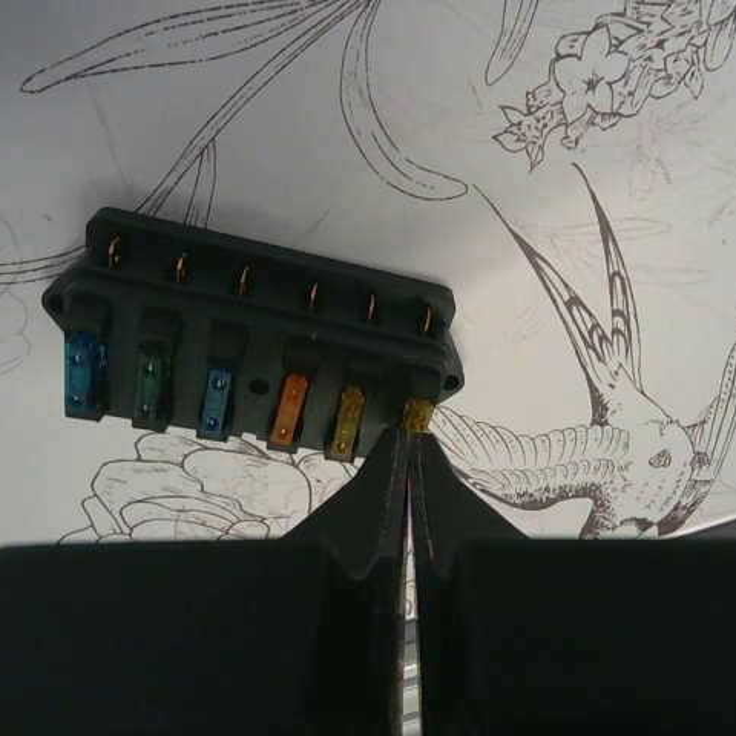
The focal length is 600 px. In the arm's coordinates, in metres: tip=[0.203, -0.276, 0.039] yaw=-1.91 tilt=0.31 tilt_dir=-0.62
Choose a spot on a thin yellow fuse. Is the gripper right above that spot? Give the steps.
Thin yellow fuse: pixel (351, 397)
Where the gripper would land: (389, 421)
Offset right in the picture ~ -0.010 m
Offset up in the picture ~ 0.010 m
Picture right, in the arm's axes = (cos(yaw), sin(yaw)) = (cos(-1.91), sin(-1.91)) = (-0.333, -0.943)
Picture up, in the arm's axes = (-sin(yaw), cos(yaw)) = (0.943, -0.333)
Move = offset right * picture right + offset up * picture up = -0.010 * (-0.333, -0.943) + 0.010 * (0.943, -0.333) = (0.013, 0.006) m
Target = tip + move = (0.203, -0.276) + (0.013, 0.006) = (0.216, -0.270) m
Distance to move = sqrt(0.013**2 + 0.006**2) = 0.014 m
Lined up (within 0.02 m)? 0.014 < 0.02, so yes
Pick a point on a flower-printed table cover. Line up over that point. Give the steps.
Flower-printed table cover: pixel (652, 192)
Where the gripper would land: (389, 421)
Offset right in the picture ~ 0.072 m
Offset up in the picture ~ 0.050 m
Picture right, in the arm's axes = (cos(yaw), sin(yaw)) = (cos(-1.91), sin(-1.91)) = (-0.333, -0.943)
Picture up, in the arm's axes = (-sin(yaw), cos(yaw)) = (0.943, -0.333)
Move = offset right * picture right + offset up * picture up = 0.072 * (-0.333, -0.943) + 0.050 * (0.943, -0.333) = (0.023, -0.085) m
Target = tip + move = (0.203, -0.276) + (0.023, -0.085) = (0.226, -0.361) m
Distance to move = sqrt(0.023**2 + (-0.085)**2) = 0.088 m
Lined up before moving (within 0.02 m)? 0.088 >= 0.02, so no
